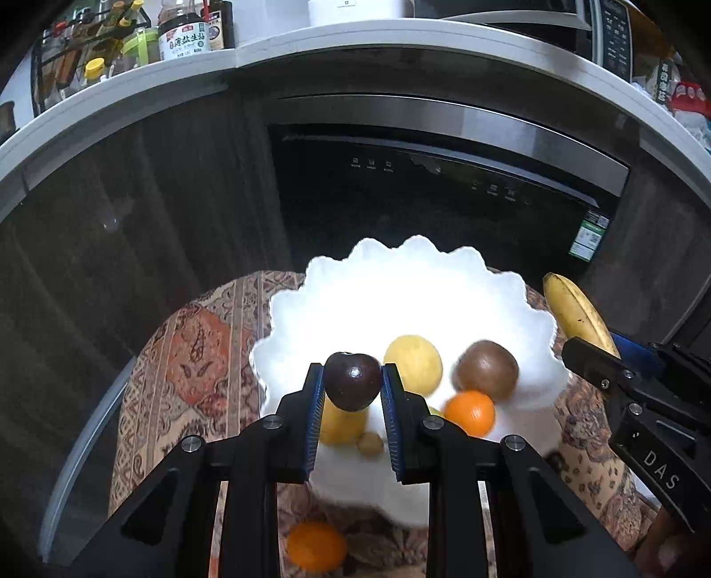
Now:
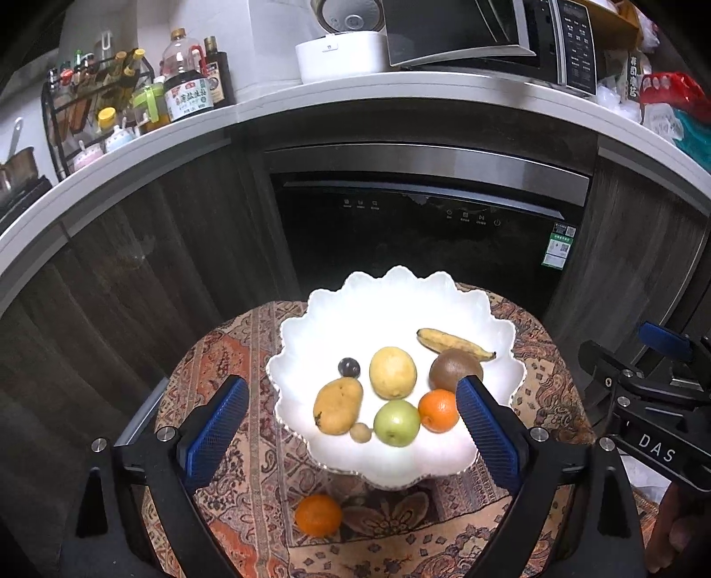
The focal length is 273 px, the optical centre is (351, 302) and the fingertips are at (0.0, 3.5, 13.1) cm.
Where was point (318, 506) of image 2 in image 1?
[316, 538]
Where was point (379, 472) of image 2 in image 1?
[394, 499]
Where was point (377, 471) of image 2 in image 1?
[392, 499]
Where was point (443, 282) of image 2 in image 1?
[471, 260]
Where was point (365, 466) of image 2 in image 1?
[379, 491]
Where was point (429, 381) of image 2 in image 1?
[455, 381]
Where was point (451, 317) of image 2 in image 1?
[478, 303]
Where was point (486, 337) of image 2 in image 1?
[521, 330]
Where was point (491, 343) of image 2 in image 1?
[527, 337]
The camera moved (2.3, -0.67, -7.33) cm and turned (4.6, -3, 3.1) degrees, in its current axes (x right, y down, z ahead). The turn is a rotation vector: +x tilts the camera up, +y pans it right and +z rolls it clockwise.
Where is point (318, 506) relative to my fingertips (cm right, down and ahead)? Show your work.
In image 1: (316, 538)
Lens distortion: too large to triangulate
Depth ~ 20.0 cm
Right of the camera ~ -3.1 cm
Down from the camera ~ 18.9 cm
Offset = (right, down, depth) - fingertips = (-3.1, 18.9, 20.0) - (0.0, 3.5, 13.1) = (-3.1, 15.4, 6.9) cm
If I closed now, would that point be between the fingertips? no
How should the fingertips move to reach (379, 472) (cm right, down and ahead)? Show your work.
In image 1: (394, 499)
Lens distortion: too large to triangulate
Depth ~ 21.7 cm
Right of the camera ~ 2.6 cm
Down from the camera ~ 15.7 cm
Offset = (right, down, depth) - fingertips = (2.6, 15.7, 21.7) - (0.0, 3.5, 13.1) = (2.6, 12.2, 8.6) cm
If I closed now, would that point be between the fingertips? no
